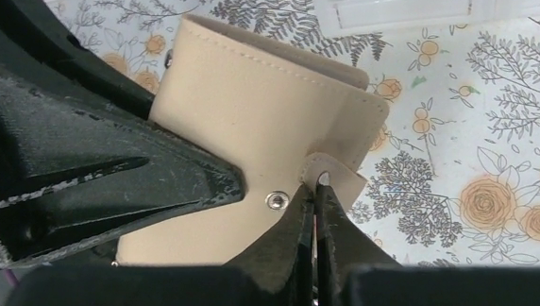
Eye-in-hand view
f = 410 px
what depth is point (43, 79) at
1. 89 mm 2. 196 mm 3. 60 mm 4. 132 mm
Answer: 4.
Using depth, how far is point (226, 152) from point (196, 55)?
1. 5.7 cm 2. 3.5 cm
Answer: 2.
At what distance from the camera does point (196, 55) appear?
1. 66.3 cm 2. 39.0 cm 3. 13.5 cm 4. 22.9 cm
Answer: 3.
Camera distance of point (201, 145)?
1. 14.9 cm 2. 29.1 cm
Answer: 1.
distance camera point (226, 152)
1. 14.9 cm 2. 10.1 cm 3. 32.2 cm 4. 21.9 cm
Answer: 1.
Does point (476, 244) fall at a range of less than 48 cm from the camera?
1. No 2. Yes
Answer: 2.
